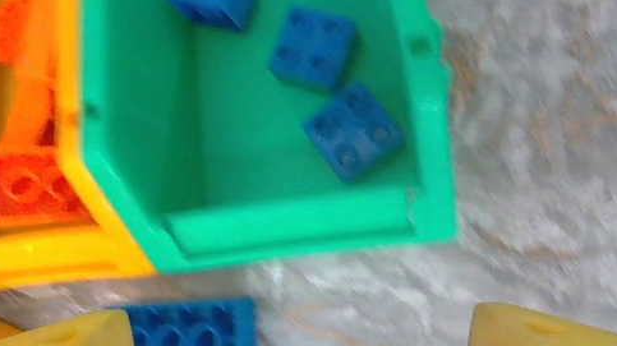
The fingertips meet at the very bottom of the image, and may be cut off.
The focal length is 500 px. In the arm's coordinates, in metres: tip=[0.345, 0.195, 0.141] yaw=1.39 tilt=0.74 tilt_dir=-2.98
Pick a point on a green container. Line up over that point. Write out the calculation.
Green container: pixel (429, 90)
Spot straight below the gripper: (389, 294)
Offset right in the picture ≈ 0.026 m
Offset up in the picture ≈ 0.061 m
Picture right, in the arm's axes = (cos(yaw), sin(yaw)) = (cos(1.39), sin(1.39)) = (0.180, 0.984)
Picture up, in the arm's axes = (-sin(yaw), cos(yaw)) = (-0.984, 0.180)
Move = offset right × picture right + offset up × picture up = 0.026 × (0.180, 0.984) + 0.061 × (-0.984, 0.180) = (-0.055, 0.037) m
New position = tip + move = (0.345, 0.195) + (-0.055, 0.037) = (0.290, 0.232) m
Distance to move = √((-0.055)² + 0.037²) = 0.066 m
Lined up before the move (within 0.02 m)? 0.066 ≥ 0.02, so no
